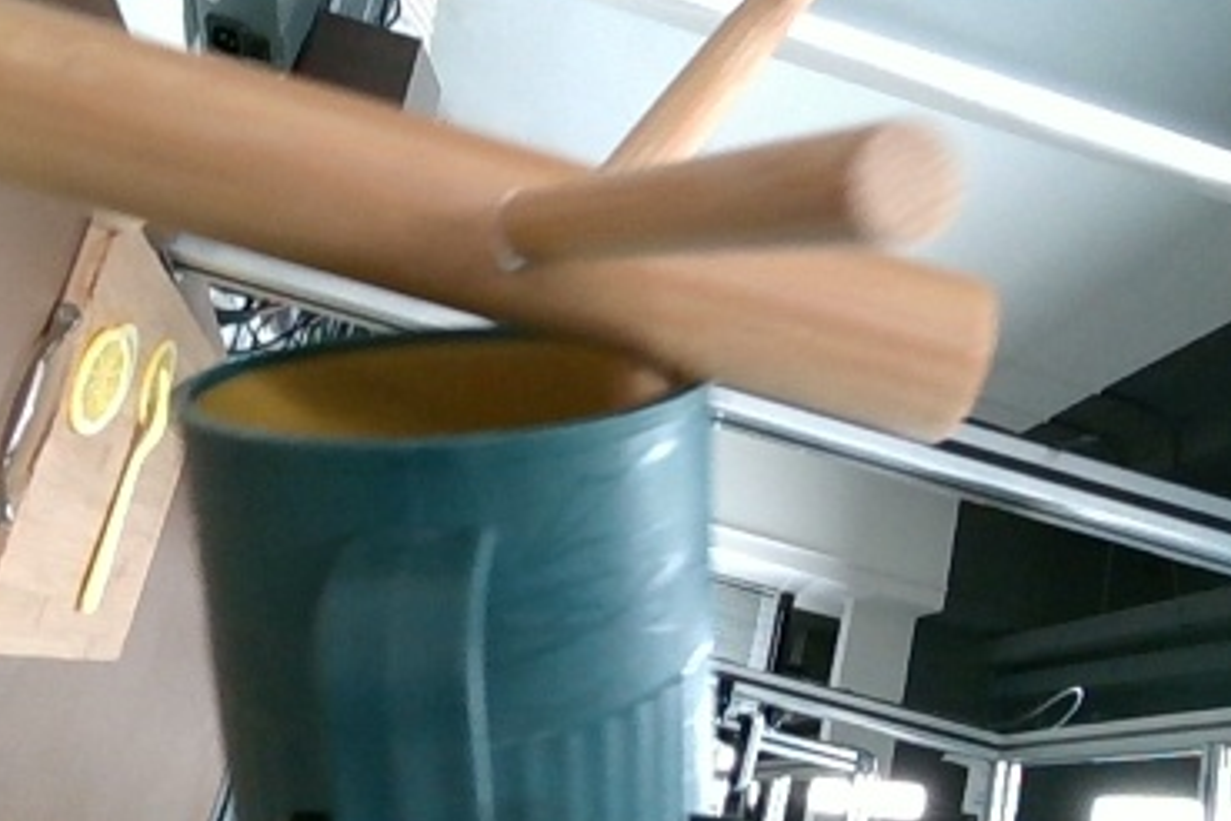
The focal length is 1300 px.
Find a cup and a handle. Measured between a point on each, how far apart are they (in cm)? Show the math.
Cup: at (448, 525), depth: about 15.0 cm
Handle: at (398, 625), depth: about 14.1 cm
Gap across the image: about 1.1 cm
Depth gap = 15.0 - 14.1 = 0.9 cm
Straight-line distance = sqrt(gap across the image^2 + depth gap^2) = sqrt(1.1^2 + 0.9^2) = 1.4 cm
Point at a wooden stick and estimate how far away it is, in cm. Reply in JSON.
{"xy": [732, 58], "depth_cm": 20.6}
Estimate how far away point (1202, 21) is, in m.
2.97
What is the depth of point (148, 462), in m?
0.86
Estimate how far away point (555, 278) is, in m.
0.17
